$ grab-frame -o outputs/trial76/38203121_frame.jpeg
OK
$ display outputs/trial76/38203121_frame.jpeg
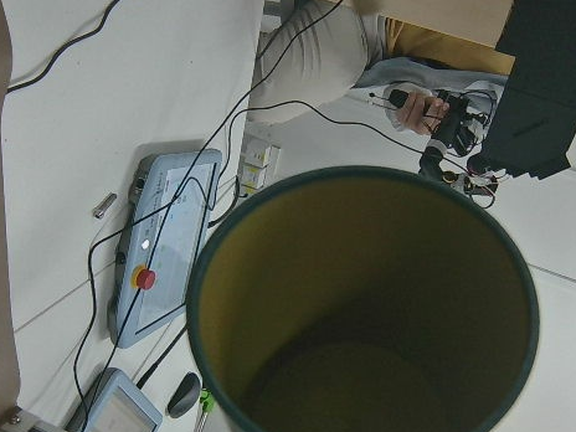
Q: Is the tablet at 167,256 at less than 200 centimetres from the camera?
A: Yes.
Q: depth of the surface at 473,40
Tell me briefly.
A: The surface at 473,40 is at a depth of 84 centimetres.
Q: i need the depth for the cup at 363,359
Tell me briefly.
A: The scene depth at the cup at 363,359 is 19 centimetres.
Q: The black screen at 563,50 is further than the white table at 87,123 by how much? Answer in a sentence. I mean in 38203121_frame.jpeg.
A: The extra depth of the black screen at 563,50 over the white table at 87,123 is 13 centimetres.
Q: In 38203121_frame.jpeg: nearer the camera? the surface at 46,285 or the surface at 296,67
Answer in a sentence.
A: When the surface at 46,285 and the surface at 296,67 are compared by distance to the camera, the closer is the surface at 46,285.
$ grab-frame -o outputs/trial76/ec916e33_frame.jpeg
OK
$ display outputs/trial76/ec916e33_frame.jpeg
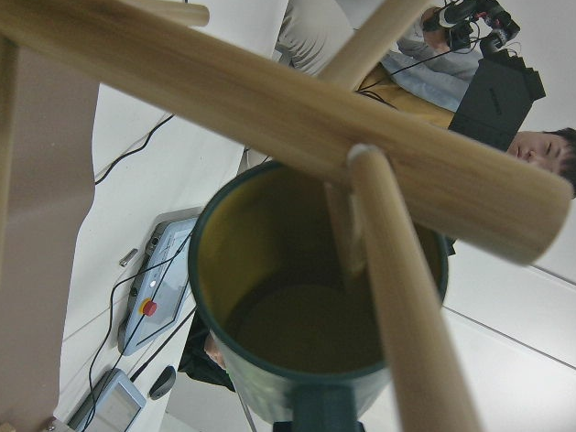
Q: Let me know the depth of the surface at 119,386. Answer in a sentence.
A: From the viewpoint of this photo, the surface at 119,386 is 91 centimetres away.
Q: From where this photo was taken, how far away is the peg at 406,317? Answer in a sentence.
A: The camera is separated from the peg at 406,317 by 6 centimetres.
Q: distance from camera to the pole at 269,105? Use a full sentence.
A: The camera's distance to the pole at 269,105 comes out to 11 centimetres.
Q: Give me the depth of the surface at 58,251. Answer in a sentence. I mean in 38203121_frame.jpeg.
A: Looking through the camera, the surface at 58,251 is about 70 centimetres away.
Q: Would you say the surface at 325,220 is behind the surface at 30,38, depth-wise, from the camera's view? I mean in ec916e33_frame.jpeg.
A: Yes.
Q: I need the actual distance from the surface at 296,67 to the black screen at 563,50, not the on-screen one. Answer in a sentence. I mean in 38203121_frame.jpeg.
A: As the crow flies, the surface at 296,67 to the black screen at 563,50 is 52 centimetres.
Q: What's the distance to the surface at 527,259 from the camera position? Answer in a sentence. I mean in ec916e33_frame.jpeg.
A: The surface at 527,259 has a depth from the camera of 10 centimetres.
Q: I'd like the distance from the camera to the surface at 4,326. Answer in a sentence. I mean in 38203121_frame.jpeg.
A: Seen from the camera, the surface at 4,326 lies at a depth of 47 centimetres.
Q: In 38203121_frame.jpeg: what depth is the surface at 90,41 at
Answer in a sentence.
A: The distance from the camera to the surface at 90,41 is 63 centimetres.
